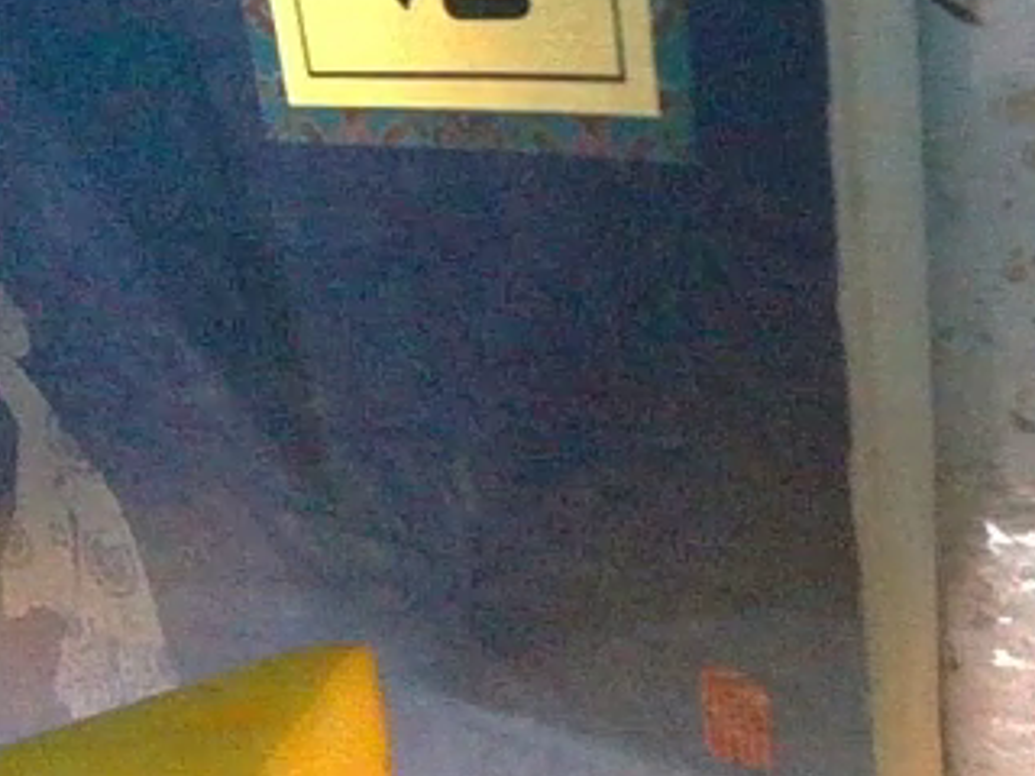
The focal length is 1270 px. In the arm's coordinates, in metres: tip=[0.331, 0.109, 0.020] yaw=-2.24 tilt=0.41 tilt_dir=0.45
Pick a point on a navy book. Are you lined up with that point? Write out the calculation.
Navy book: at (528, 421)
Where the gripper would land: (712, 709)
Gap right in the picture: about -0.012 m
Gap up in the picture: about 0.023 m
Picture right, in the arm's axes = (cos(yaw), sin(yaw)) = (cos(-2.24), sin(-2.24)) = (-0.620, -0.784)
Picture up, in the arm's axes = (-sin(yaw), cos(yaw)) = (0.784, -0.620)
Move = gap right * picture right + gap up * picture up = -0.012 * (-0.620, -0.784) + 0.023 * (0.784, -0.620) = (0.025, -0.005) m
Goal = tip + move = (0.331, 0.109) + (0.025, -0.005) = (0.356, 0.104) m
Length of the move = sqrt(0.025^2 + (-0.005)^2) = 0.025 m
Lined up (within 0.02 m)? 0.025 >= 0.02, so no
